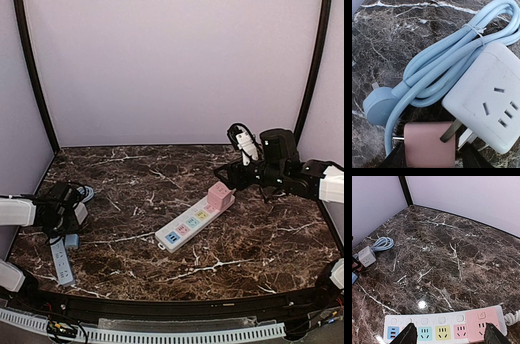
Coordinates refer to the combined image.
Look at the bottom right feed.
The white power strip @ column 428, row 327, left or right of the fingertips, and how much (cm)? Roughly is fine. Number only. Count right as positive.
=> -5
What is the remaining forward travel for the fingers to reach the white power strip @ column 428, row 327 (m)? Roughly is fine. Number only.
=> 0.12
